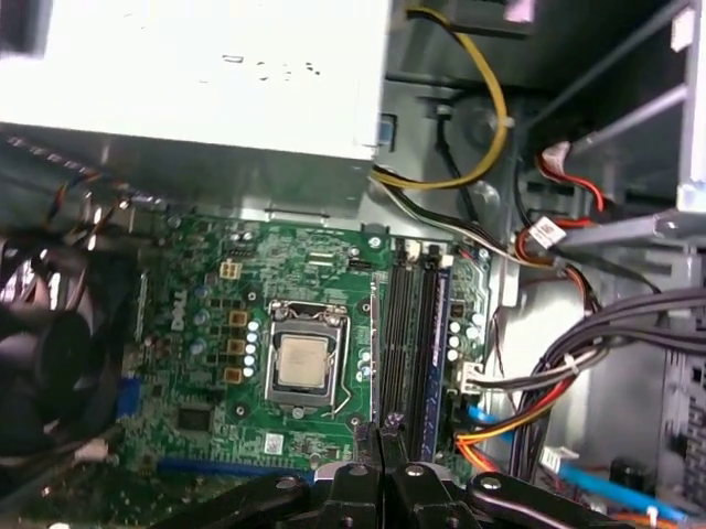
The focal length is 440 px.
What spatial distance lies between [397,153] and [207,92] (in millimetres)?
177

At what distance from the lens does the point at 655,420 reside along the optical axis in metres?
0.311

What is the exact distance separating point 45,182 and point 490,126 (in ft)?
0.878

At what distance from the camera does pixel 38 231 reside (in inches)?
7.57

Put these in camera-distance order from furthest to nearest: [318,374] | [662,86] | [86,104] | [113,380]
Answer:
1. [318,374]
2. [113,380]
3. [662,86]
4. [86,104]

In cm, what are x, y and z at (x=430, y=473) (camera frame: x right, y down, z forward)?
(1.9, 4.8, 10.4)

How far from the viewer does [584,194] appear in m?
0.301

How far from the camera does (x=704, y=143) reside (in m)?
0.147

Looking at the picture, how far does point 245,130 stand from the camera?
14.7cm

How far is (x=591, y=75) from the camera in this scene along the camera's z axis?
8.75 inches

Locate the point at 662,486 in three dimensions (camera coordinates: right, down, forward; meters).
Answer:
(0.220, 0.153, 0.306)

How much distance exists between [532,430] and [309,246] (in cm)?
17.2

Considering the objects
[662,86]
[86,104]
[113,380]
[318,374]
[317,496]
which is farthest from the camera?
[318,374]

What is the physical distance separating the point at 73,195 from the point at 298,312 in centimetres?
14.1

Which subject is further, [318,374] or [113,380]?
[318,374]

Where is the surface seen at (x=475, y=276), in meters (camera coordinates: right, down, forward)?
(0.083, 0.004, 0.292)

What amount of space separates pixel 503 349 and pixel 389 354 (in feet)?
0.279

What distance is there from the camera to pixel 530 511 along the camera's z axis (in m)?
0.088

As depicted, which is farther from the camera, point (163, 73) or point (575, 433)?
point (575, 433)

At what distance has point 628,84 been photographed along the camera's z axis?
0.193 meters

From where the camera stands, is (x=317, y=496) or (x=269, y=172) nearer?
(x=317, y=496)

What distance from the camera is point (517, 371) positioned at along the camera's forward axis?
0.307 metres

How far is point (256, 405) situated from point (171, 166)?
164mm
